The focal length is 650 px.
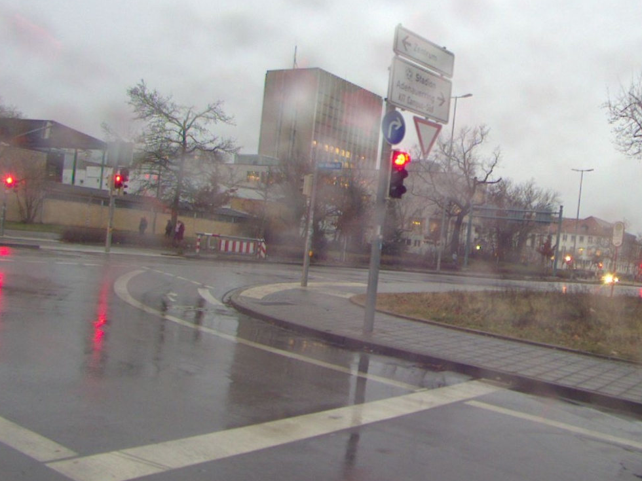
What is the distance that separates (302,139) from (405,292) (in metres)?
8.24

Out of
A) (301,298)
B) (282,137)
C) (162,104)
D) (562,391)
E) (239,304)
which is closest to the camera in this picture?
(562,391)

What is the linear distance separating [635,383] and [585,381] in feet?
2.80

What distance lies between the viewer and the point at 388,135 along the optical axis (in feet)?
37.5

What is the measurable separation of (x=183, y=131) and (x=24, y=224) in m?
14.5

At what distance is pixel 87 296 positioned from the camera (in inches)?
528

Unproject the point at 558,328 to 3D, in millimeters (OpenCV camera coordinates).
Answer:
(4973, 1765, 12919)

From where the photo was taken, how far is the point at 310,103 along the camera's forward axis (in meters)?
11.6

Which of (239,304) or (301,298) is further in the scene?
(301,298)

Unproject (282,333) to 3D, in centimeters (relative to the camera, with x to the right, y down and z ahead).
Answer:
(-63, 157, 1151)

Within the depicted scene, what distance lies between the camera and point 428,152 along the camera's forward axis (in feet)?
39.0

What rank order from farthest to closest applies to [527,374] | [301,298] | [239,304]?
[301,298], [239,304], [527,374]

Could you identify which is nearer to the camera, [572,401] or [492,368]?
[572,401]

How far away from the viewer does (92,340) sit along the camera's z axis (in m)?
8.88

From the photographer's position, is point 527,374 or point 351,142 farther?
point 351,142

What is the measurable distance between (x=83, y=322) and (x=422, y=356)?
5052 mm

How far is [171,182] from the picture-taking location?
174 ft

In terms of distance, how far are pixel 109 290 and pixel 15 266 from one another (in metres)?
3.62

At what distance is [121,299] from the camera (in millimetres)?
13580

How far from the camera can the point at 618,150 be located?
2396cm

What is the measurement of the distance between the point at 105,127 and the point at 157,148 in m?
4.21

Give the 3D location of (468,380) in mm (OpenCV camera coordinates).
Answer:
(2033, 1856, 8647)

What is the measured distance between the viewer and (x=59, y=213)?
2379 inches
